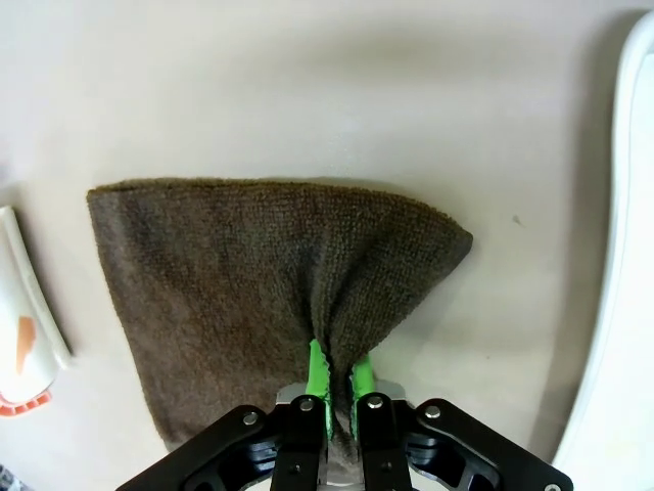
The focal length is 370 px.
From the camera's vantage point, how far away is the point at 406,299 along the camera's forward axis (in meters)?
0.133

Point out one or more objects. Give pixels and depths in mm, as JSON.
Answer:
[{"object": "dark brown cloth", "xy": [236, 277], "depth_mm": 142}]

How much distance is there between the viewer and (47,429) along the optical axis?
257 millimetres

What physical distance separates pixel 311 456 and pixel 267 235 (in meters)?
0.078

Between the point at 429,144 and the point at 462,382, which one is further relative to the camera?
the point at 462,382

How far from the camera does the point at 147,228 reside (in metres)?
0.143

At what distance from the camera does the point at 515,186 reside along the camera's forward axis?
125 millimetres

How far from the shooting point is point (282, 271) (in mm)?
136

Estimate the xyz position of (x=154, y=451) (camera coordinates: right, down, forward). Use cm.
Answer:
(-12.5, 14.3, 22.4)

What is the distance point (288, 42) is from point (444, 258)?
0.311ft

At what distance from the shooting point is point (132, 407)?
20.6cm

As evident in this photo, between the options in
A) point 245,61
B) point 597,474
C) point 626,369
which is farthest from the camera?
point 597,474

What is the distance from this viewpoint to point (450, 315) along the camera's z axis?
0.148 metres

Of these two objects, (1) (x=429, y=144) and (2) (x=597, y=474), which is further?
(2) (x=597, y=474)

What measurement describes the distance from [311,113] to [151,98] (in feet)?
0.219

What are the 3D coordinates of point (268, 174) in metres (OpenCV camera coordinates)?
(-0.022, -0.030, 0.137)

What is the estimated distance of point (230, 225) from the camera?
135 mm

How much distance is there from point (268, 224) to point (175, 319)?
67 millimetres
